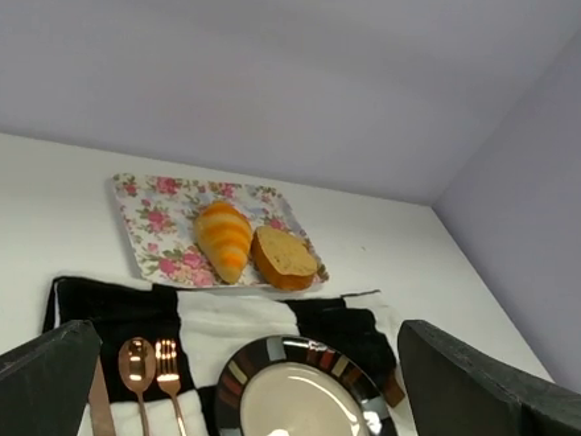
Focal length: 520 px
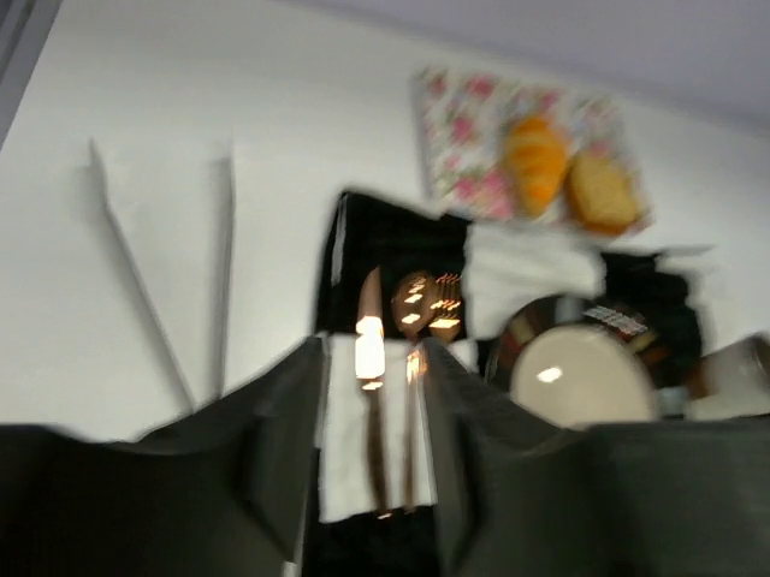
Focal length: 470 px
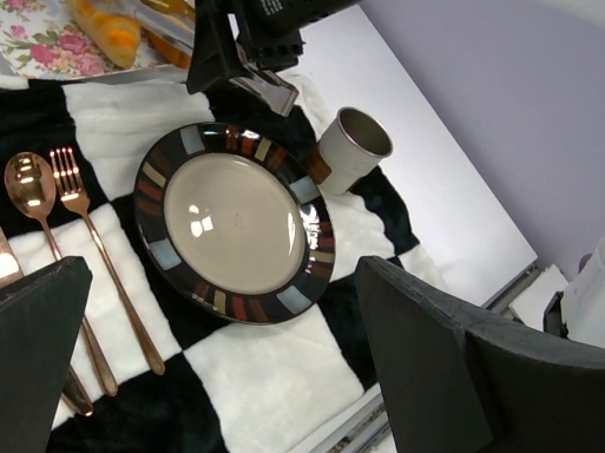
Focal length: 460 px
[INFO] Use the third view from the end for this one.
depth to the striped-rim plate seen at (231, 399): 54.1 centimeters
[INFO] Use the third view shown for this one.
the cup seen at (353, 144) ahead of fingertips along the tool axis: 29.4 centimeters
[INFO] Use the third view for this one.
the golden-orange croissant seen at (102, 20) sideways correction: left: 13.9 centimeters
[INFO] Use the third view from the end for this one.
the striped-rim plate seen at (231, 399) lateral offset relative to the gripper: left: 2.9 centimeters
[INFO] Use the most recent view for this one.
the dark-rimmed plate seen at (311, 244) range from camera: 49.3 centimeters
